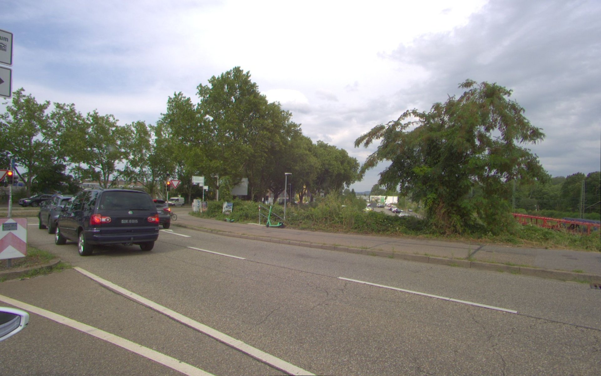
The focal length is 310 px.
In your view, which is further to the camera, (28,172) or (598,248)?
(28,172)

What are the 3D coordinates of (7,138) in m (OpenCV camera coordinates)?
(-36.94, -6.74, 38.72)

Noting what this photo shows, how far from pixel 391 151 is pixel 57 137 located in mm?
48125

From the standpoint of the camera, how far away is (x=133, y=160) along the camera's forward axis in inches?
2379

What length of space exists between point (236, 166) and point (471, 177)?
3819 cm

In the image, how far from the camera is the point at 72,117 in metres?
42.5

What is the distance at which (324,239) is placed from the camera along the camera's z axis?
1161cm

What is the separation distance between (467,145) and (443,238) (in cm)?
357

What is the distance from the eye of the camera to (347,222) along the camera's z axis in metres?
14.7

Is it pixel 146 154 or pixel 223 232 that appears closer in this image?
pixel 223 232

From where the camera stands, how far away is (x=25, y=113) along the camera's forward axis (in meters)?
42.0

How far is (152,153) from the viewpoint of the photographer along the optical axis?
65.3 m

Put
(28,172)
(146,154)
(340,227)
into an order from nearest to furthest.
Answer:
(340,227), (28,172), (146,154)

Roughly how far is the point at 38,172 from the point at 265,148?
31.9 m

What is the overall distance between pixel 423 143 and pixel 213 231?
10.3 meters

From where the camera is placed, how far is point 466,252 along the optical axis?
349 inches

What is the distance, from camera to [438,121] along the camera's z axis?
1212 centimetres

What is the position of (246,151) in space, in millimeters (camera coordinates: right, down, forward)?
(-7733, -5730, 43372)

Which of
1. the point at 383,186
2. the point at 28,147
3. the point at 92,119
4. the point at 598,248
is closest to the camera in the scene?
the point at 598,248

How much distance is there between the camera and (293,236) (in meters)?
12.8

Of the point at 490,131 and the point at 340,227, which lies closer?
the point at 490,131

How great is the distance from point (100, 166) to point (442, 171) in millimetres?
57318

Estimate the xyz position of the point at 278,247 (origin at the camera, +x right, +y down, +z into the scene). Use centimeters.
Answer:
(-77, 177, 1050)
